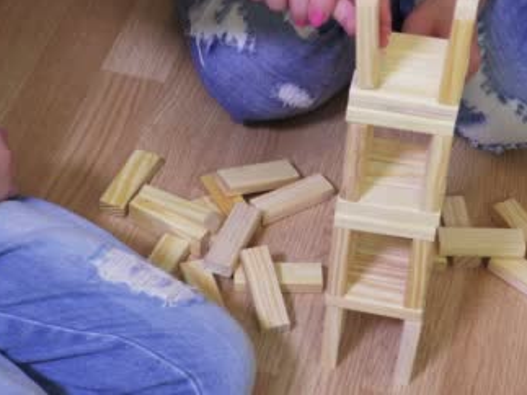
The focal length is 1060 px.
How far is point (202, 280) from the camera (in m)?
1.028
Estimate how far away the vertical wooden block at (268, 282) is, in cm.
100.1
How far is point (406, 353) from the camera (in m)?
0.919
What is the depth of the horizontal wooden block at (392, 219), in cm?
80.8
